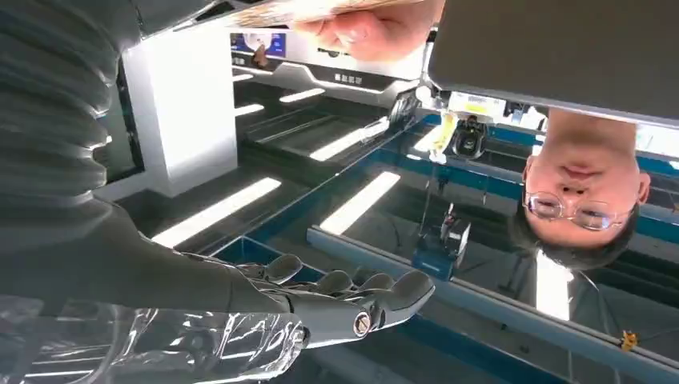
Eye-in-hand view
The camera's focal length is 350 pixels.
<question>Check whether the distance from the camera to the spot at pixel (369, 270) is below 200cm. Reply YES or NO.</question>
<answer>NO</answer>
